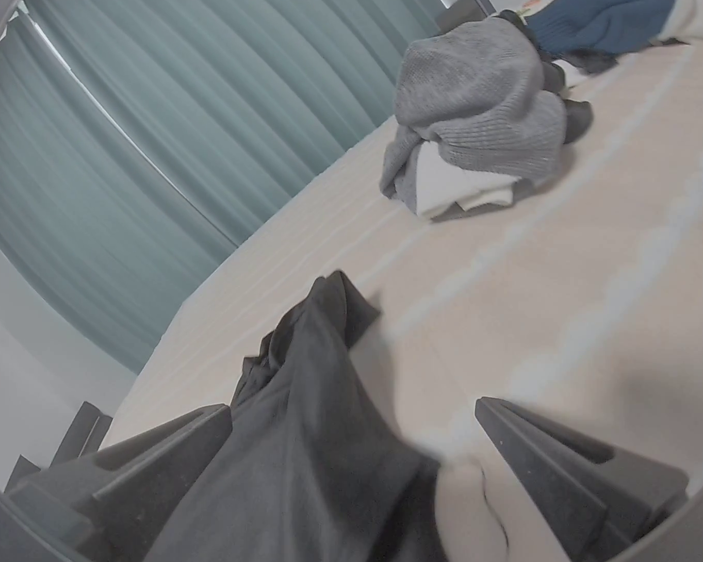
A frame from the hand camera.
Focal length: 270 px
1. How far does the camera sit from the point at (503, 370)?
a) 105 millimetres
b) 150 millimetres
a
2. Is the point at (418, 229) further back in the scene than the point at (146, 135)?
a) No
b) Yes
a
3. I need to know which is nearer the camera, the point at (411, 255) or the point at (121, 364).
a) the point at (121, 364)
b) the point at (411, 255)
b
